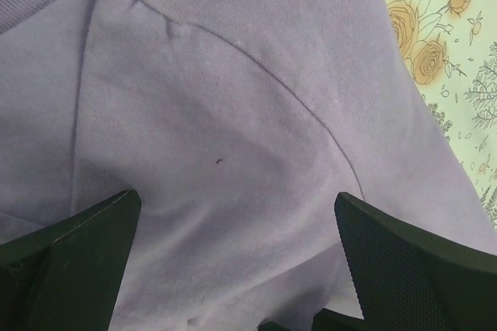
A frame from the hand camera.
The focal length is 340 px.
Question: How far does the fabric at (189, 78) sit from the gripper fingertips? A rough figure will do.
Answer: 2 in

